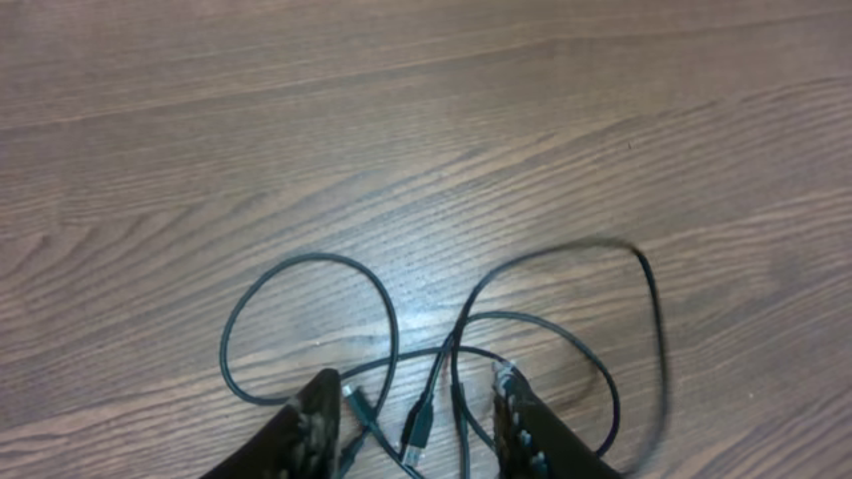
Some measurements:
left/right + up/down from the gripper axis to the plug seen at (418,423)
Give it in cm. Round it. In gripper coordinates, pointing the fingers straight at the plug seen at (418,423) calls for a shift of 1cm to the left and 17cm down.
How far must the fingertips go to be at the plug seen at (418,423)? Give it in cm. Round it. The fingertips are 21cm from the plug seen at (418,423).
